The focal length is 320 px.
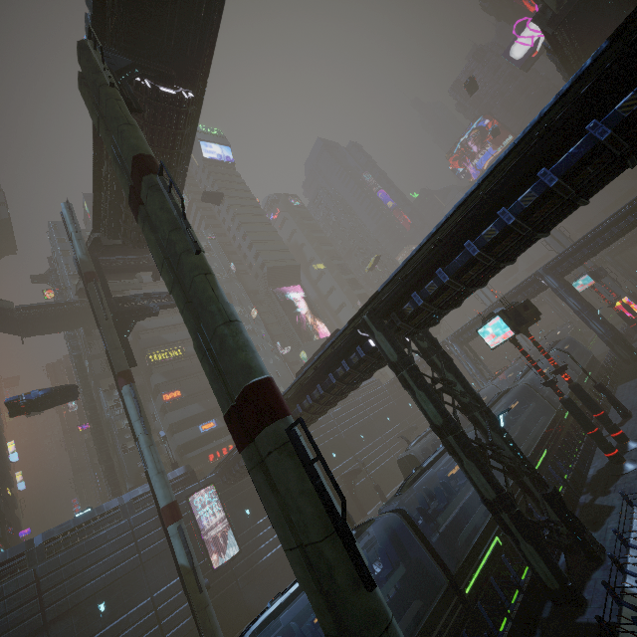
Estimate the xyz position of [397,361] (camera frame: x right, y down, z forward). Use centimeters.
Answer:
(341, 187, 1374)

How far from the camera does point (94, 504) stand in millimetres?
63906

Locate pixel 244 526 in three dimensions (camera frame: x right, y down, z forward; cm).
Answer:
(-712, 1993, 3059)

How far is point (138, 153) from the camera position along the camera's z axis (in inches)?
426

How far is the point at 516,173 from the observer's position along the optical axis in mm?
9180

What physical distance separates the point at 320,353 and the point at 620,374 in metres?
30.7

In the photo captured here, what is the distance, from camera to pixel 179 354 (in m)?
47.6

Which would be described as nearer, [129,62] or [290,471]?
[290,471]

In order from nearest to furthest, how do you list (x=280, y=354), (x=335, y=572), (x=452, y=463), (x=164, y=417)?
(x=335, y=572) → (x=452, y=463) → (x=164, y=417) → (x=280, y=354)

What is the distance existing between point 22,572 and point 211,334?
28965 mm

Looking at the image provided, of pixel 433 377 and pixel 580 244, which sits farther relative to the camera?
pixel 580 244

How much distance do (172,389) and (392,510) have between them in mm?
38903

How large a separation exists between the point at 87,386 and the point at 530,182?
51090 mm

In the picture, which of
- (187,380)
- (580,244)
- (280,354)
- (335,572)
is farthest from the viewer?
(280,354)

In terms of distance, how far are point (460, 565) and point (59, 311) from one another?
4735 centimetres

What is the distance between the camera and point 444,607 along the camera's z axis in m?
10.8

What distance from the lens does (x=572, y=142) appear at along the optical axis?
859 cm

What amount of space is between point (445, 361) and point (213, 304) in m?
10.8

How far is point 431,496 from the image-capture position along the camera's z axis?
15.6 m

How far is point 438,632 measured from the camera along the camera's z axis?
33.5 feet

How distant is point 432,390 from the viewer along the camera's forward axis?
12.8 m

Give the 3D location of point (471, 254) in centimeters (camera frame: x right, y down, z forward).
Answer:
(513, -216, 1070)

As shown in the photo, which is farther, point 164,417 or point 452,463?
point 164,417
